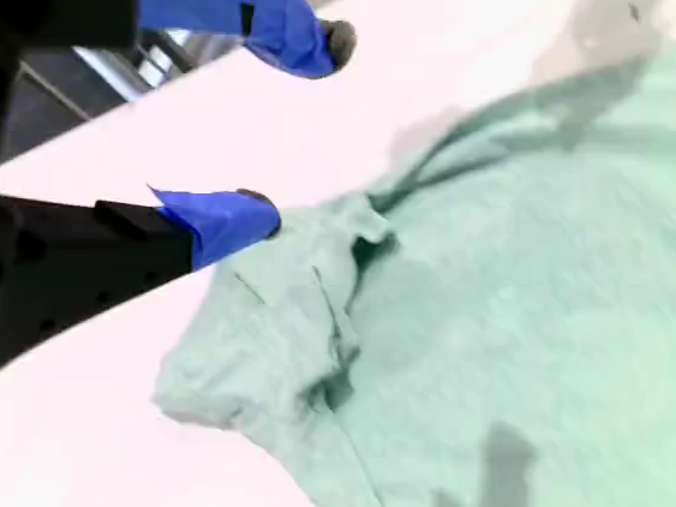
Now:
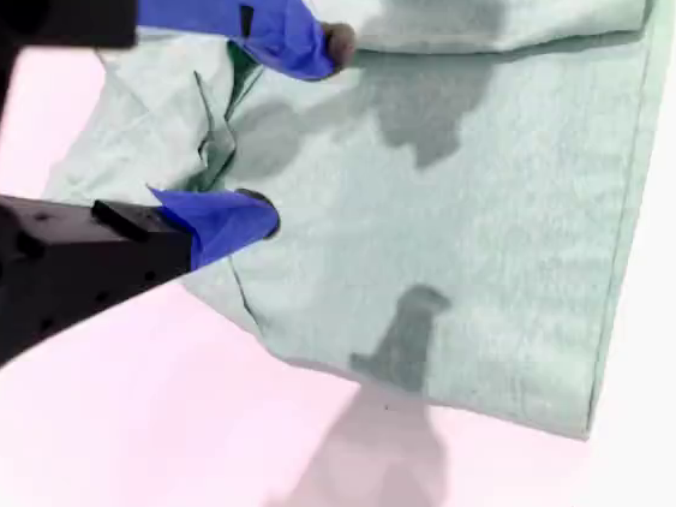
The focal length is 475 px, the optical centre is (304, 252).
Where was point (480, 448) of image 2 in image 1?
out of view
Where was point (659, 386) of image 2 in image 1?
out of view
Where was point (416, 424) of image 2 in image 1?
out of view
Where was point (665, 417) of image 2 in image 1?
out of view
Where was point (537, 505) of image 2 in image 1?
out of view
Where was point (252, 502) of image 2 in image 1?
out of view
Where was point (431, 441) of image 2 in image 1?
out of view
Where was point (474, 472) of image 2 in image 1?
out of view
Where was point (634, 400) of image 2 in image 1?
out of view
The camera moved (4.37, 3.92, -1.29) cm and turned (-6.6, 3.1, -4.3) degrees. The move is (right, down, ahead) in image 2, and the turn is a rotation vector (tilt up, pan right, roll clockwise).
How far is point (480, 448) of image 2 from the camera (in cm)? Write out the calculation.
Match in image 1: out of view, so can't triangulate
Depth by eye ≈ 12.4 cm
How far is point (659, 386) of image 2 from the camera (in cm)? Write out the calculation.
Match in image 1: out of view, so can't triangulate
Depth by eye ≈ 10.7 cm
